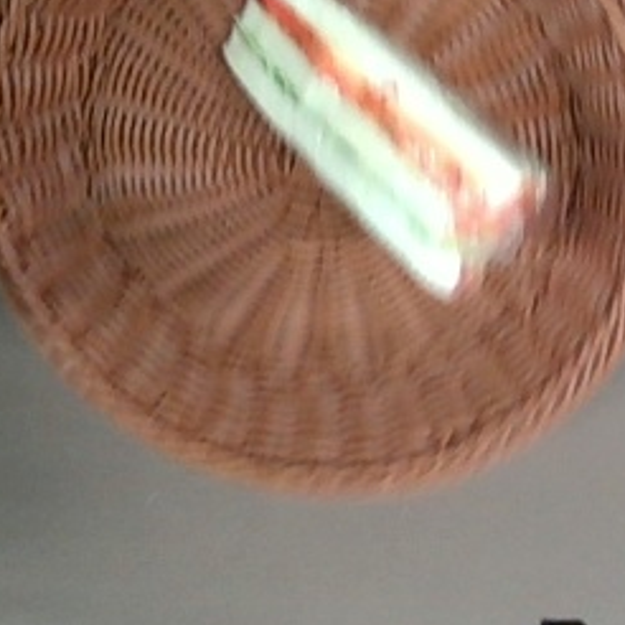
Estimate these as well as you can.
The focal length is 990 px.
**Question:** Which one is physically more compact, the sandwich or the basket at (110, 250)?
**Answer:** the sandwich

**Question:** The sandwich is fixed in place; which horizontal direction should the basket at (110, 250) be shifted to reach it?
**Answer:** right

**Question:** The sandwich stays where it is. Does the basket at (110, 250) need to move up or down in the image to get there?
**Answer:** up

